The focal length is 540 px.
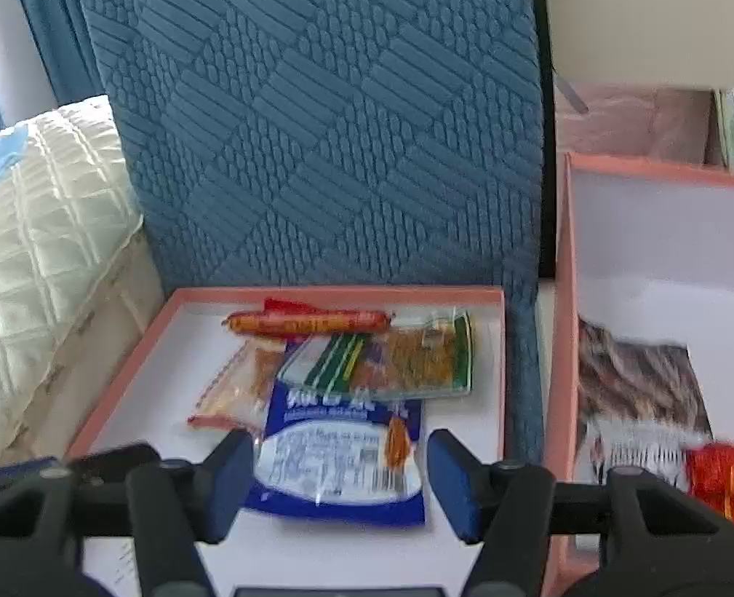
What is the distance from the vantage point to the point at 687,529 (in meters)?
0.07

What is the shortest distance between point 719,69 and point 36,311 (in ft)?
1.87

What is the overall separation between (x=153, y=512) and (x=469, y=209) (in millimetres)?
355

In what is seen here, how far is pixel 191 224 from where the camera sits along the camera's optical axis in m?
0.46

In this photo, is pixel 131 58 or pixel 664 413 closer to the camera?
pixel 664 413

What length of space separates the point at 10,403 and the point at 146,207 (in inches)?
8.35

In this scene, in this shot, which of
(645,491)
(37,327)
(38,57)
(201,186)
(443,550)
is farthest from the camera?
(38,57)

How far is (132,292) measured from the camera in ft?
1.49

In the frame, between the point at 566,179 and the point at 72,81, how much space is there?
2888 mm

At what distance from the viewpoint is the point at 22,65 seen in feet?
7.21

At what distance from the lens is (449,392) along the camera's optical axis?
37.5cm

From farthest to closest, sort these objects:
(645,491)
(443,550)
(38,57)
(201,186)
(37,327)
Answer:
(38,57)
(201,186)
(37,327)
(443,550)
(645,491)

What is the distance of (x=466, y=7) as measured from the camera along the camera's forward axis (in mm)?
317

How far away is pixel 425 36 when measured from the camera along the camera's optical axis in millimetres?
333

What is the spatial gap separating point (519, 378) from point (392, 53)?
0.25 meters

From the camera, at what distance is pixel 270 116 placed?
0.39 metres

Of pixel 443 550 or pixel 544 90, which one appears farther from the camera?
pixel 544 90

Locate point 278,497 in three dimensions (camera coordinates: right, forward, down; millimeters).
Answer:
(-55, 320, 124)

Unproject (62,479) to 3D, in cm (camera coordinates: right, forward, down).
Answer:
(-5.3, 8.0, 3.1)

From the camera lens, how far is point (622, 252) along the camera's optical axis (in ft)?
1.38

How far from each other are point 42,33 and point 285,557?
2995 millimetres

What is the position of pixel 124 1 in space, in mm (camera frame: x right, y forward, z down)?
(-188, 352, -237)
